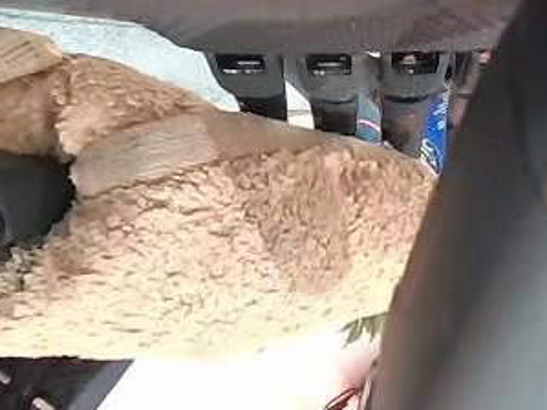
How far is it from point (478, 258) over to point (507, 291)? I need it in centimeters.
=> 0.5 centimeters
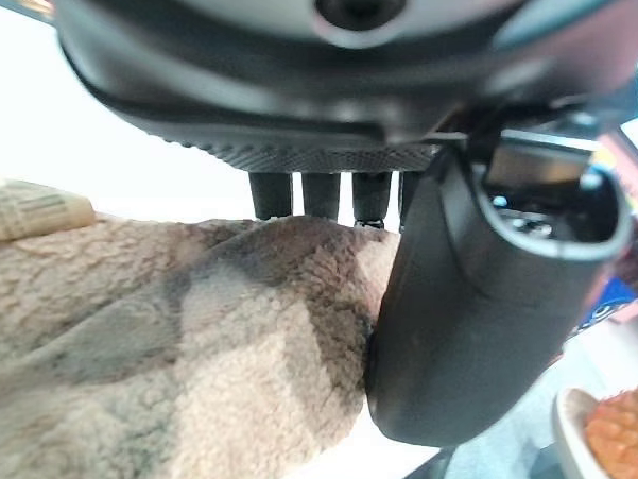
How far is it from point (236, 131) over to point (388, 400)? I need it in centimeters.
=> 7.0 centimeters
